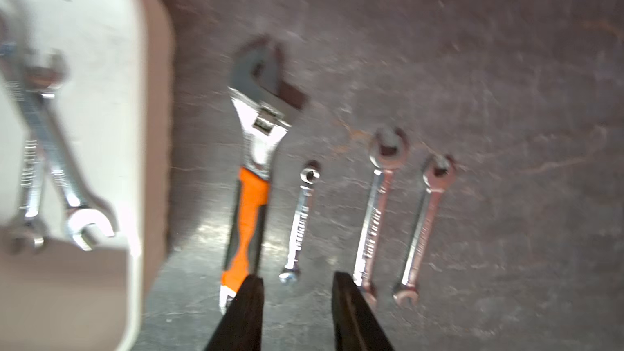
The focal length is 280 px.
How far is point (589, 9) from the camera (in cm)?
18.6
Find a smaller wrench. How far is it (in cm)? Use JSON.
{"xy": [310, 173], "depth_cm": 21.0}
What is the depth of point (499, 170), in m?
0.209
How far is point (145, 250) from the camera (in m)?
0.161
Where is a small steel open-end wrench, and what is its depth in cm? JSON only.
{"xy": [441, 172], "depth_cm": 20.9}
